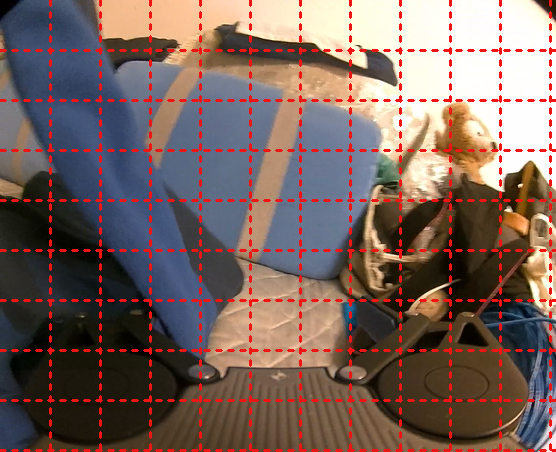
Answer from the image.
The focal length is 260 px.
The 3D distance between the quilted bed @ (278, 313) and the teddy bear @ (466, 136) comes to 67.3 centimetres.
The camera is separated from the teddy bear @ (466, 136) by 53.7 centimetres.
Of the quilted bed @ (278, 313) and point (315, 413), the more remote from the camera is the quilted bed @ (278, 313).
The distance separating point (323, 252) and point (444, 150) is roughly 52.8 centimetres.
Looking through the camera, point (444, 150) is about 61.9 centimetres away.
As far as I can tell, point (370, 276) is 40.0 centimetres from the camera.
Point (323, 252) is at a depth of 44.4 centimetres.
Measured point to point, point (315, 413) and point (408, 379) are 2.5 centimetres apart.
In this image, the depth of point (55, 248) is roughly 27.8 centimetres.
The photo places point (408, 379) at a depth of 5.0 centimetres.
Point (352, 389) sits 5.0 centimetres from the camera.
